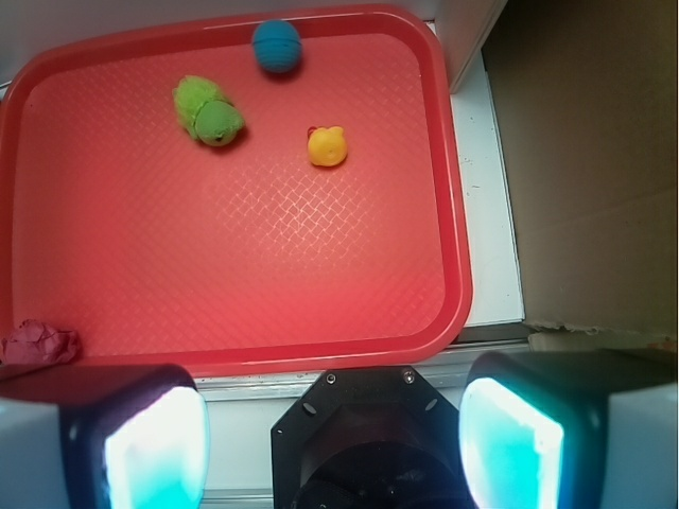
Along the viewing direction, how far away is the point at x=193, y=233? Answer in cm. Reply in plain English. 28.8 centimetres, roughly.
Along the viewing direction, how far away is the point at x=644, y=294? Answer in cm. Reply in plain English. 15.9 centimetres, roughly.
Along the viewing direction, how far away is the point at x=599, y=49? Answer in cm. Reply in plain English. 16.3 centimetres, roughly.
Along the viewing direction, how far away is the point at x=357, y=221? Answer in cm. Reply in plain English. 28.6 centimetres, roughly.
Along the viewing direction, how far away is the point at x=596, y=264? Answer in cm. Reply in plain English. 19.4 centimetres, roughly.
